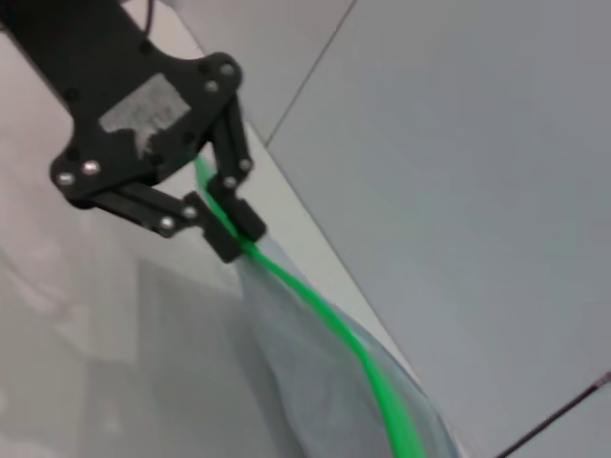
- the camera and point [14, 247] more than 64 cm apart?
- nope
- For the log: distance between point [479, 262] and point [399, 335] in centimeters? Reply in plain English.
- 11 cm or so.
- Which of these two is further from the camera: point [569, 384], point [373, 175]? Reply in plain English.
- Point [373, 175] is more distant.
- Compare the depth of point [337, 117] and point [128, 256]. Which is farther? Reply in plain English.
- Point [337, 117] lies farther out.
